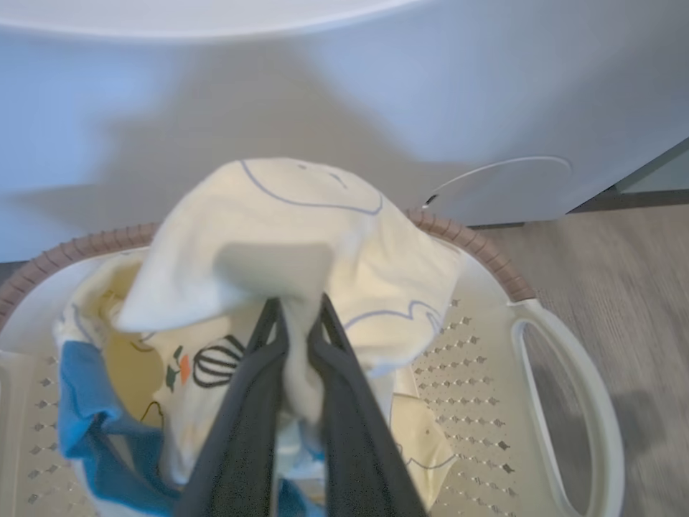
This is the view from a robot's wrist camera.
Q: Taking depth into account, what's the distance between the surface at (73, 153) and the surface at (27, 77) (cm)? Roughly is fine. Say it as you would aloud.
A: Six centimetres.
Q: Please report the distance between the lens and the surface at (598, 220). [cm] Roughly is fine. Say it as you would aloud.
A: Forty-three centimetres.
Q: please estimate depth for the surface at (595, 109)
[cm] Roughly is fine. Say it as you would aloud.
A: Twenty-two centimetres.
Q: how much further back is the surface at (672, 348) compared to the surface at (27, 77)
[cm] Roughly is fine. Say it as you would aloud.
A: Twenty-eight centimetres.
Q: In the actual world, the surface at (595, 109) is how far from the surface at (672, 348) (cm)? Roughly is fine. Say it as you would aloud.
A: Thirty-three centimetres.
Q: Guess how far the surface at (73, 153) is from the lens. [cm] Roughly is fine. Say it as you would aloud.
A: Seventeen centimetres.
